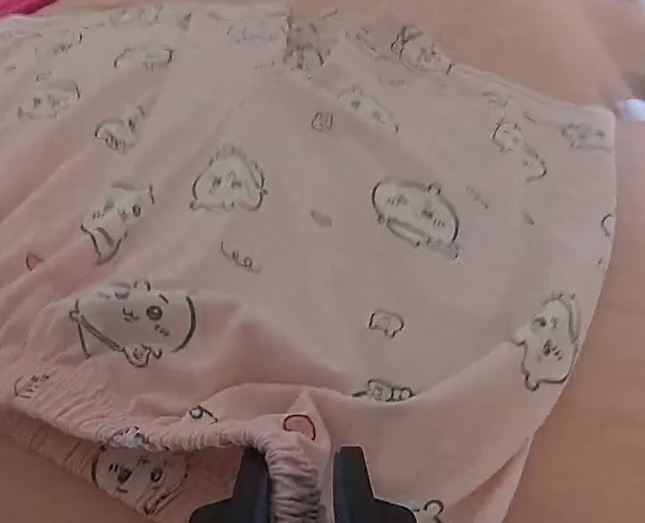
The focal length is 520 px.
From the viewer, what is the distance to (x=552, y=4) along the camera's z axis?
0.504m

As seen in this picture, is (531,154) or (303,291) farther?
(531,154)

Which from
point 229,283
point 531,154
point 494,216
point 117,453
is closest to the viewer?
point 117,453

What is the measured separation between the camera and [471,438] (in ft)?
0.467

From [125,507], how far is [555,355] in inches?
6.00

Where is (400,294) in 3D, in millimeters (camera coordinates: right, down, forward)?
(28, 12, 185)

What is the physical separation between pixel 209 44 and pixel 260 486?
0.304 m

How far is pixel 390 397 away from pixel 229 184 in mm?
116

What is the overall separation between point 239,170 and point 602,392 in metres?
0.177

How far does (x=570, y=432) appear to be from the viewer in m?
0.158

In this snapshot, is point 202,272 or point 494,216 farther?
point 494,216

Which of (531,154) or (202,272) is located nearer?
(202,272)

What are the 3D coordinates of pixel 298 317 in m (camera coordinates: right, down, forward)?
(-0.008, 0.019, 0.173)

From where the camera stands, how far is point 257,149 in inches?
9.29

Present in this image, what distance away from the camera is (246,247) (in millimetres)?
193

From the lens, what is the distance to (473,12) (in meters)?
0.436

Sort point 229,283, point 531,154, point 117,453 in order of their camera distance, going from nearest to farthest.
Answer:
1. point 117,453
2. point 229,283
3. point 531,154

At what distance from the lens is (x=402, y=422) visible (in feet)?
0.468

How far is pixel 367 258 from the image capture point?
19.6 cm

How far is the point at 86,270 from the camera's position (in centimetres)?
17.8

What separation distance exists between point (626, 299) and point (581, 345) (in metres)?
0.049

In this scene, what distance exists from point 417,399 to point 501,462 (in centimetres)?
3.2

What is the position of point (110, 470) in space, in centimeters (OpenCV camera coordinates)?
(-6.3, 6.0, 13.4)
